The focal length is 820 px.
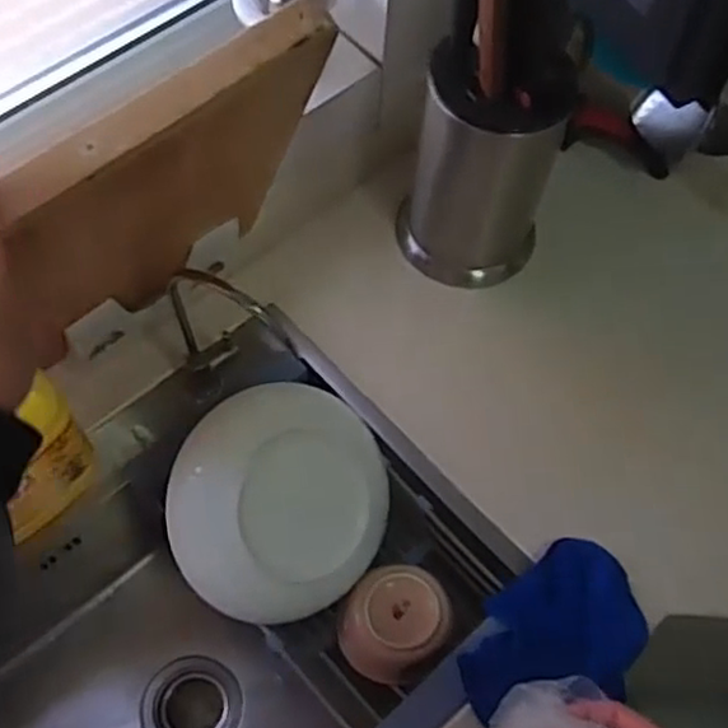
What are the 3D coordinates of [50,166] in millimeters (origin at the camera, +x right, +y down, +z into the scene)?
(-158, -99, 421)

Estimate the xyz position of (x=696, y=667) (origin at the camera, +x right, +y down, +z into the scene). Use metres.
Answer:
(0.644, 0.587, 1.552)

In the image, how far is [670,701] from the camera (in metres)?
1.609

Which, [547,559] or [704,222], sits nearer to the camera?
[547,559]

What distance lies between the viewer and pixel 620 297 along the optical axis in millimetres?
1086

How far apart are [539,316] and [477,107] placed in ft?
1.364

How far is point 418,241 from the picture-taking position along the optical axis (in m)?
0.942

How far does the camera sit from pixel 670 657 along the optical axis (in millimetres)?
1587

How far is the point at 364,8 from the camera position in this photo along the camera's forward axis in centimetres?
84.5

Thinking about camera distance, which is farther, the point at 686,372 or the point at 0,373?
the point at 686,372

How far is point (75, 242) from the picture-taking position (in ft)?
1.579

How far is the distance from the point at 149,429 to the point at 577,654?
462 millimetres

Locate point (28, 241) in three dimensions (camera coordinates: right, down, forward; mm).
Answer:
(-173, -63, 429)

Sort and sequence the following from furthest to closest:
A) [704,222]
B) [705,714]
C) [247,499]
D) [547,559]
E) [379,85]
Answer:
1. [705,714]
2. [704,222]
3. [379,85]
4. [547,559]
5. [247,499]

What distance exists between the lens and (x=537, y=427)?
1.162 meters

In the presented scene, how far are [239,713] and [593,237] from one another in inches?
28.78

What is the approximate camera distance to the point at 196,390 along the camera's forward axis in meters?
0.846

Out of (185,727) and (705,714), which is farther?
(705,714)

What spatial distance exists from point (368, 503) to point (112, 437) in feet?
0.847

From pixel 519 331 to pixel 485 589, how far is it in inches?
17.04

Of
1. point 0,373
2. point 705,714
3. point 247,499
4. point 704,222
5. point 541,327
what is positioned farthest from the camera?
point 705,714

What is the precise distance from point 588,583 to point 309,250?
498 millimetres

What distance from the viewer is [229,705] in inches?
36.11
